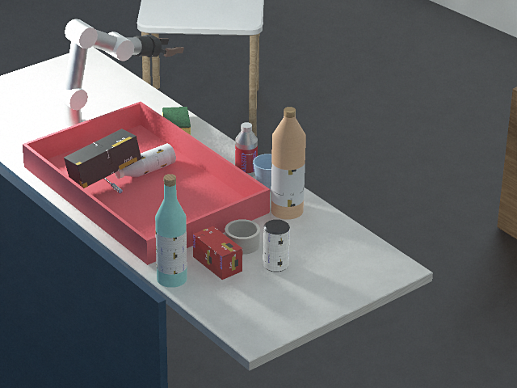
### Please report how much more distance separates the camera from the point at (266, 144) than from the point at (300, 158). [meters] Answer in a sentence.
The point at (266, 144) sits 1.61m further back.

### How far is the point at (92, 298) from me, looking through this camera? [meters] Tell me briefly.
Roughly 3.67m from the viewpoint.

### Depth check: which is nearer the camera, the box at (102, 158) or the point at (485, 190)? Tell me briefly.
Going with the box at (102, 158).

